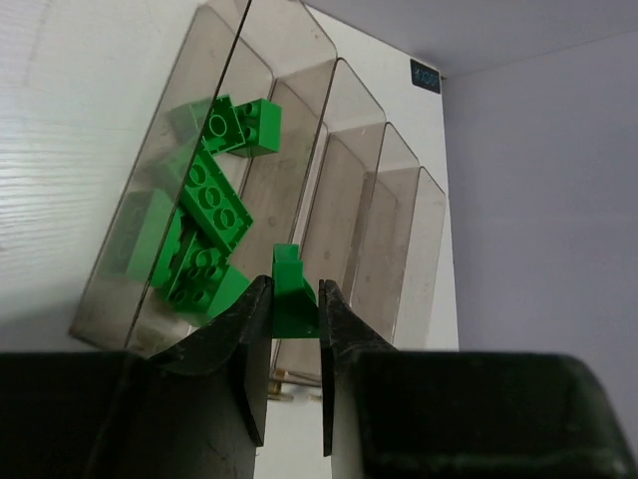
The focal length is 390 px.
Operator: which one is more distant the spot at pixel (187,219) or the spot at pixel (51,118)
Robot: spot at pixel (187,219)
Operator: What is the direct line distance between the spot at pixel (35,341) and the spot at pixel (51,118)? [millimeters] No need to be exact.
Robot: 108
Operator: Compute the depth difference, the spot at pixel (100,130) minus the spot at pixel (112,303). [millimeters] No need to be exact.
Robot: 27
Operator: Give me the range from the camera to the spot at pixel (123,116). [millimeters] No need to be exact.
Robot: 218
Operator: What distance is there between the spot at pixel (628,317) and the spot at pixel (112,303)? [millimeters] No need to be exact.
Robot: 672
Operator: please estimate depth for the spot at pixel (35,341)
[millimeters] No need to be exact.
Robot: 185
Operator: Could you estimate how far the spot at pixel (628,317) is from the camera? [millimeters] No need to be exact.
Robot: 559
